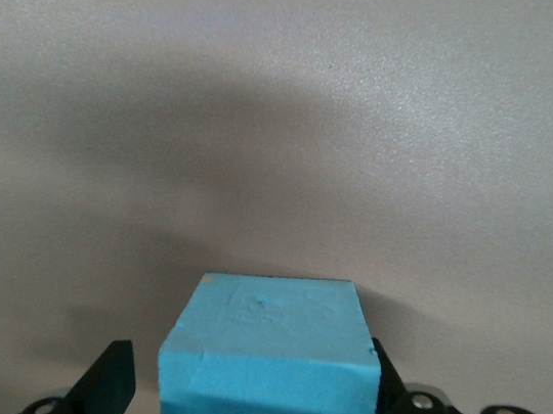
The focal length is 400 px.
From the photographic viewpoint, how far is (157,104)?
5.79 inches

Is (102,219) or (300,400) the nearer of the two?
(300,400)

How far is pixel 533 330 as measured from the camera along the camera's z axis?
160 mm

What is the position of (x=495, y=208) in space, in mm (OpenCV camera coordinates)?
(82, 0, 149)

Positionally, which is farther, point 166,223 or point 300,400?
point 166,223

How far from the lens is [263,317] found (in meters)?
0.129

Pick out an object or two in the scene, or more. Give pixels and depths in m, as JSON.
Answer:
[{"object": "light blue block", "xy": [271, 353], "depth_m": 0.110}]

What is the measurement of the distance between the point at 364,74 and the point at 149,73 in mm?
78

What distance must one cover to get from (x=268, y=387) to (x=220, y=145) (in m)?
0.086

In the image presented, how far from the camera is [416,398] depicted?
107 millimetres

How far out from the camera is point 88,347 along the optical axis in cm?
17.3

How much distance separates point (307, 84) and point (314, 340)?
88 millimetres

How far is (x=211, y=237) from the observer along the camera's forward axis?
158 mm

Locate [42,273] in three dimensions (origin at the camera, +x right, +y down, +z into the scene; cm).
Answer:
(-9.9, 2.8, 16.6)

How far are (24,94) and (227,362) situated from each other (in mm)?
126

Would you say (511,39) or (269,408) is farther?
(511,39)

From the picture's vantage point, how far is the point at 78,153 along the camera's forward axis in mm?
153

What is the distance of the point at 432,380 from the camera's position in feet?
0.550
